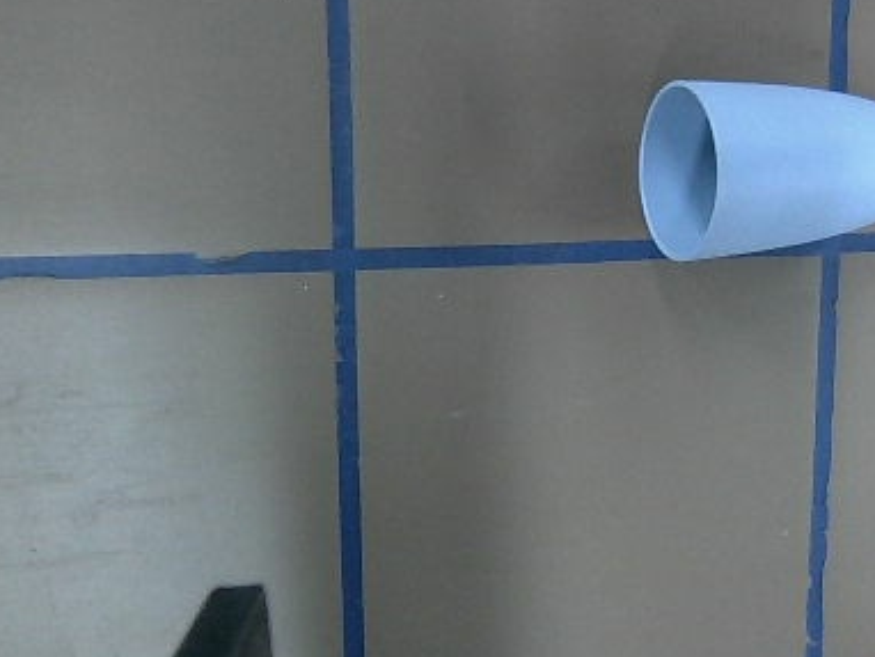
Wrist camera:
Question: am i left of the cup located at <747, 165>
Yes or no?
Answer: Yes

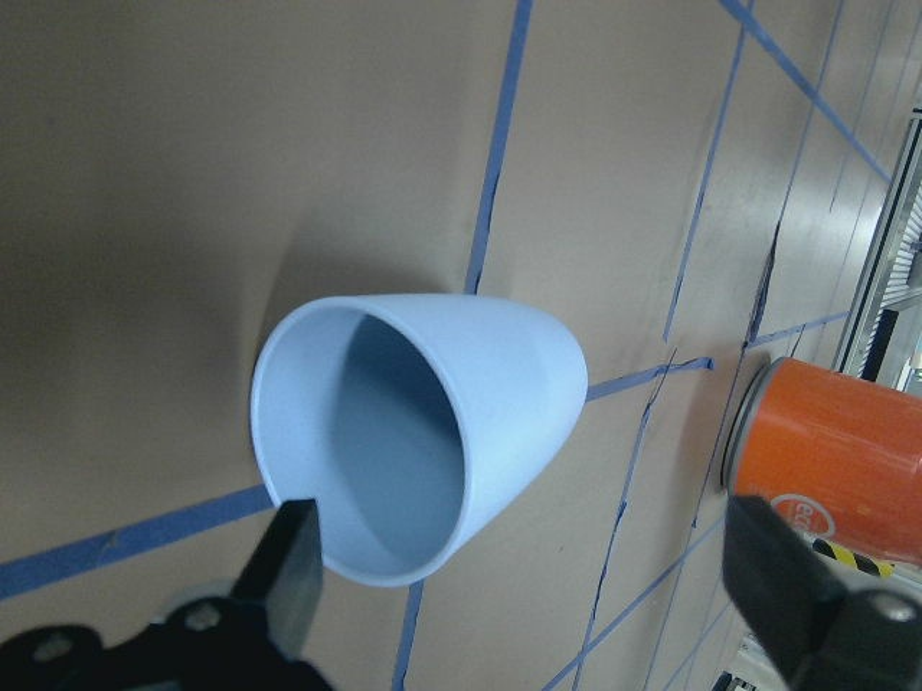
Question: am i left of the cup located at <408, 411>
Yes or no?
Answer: No

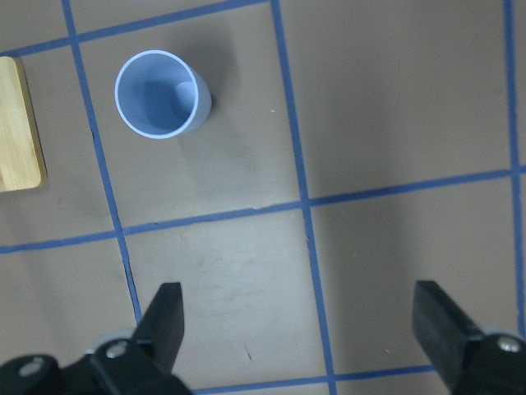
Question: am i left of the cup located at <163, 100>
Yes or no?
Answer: No

